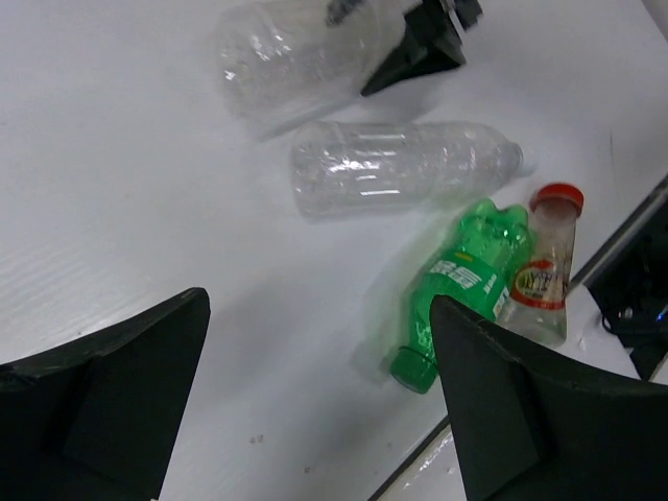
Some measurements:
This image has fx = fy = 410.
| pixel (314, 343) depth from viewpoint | 28.8 cm |
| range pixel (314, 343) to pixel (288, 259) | 6.3 cm |
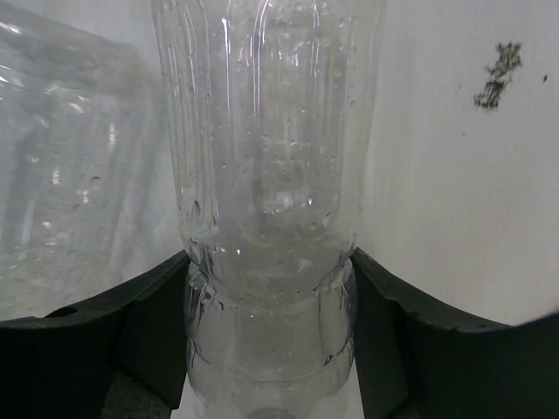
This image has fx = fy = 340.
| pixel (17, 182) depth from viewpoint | 15.7 cm |
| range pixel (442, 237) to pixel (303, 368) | 9.7 cm |
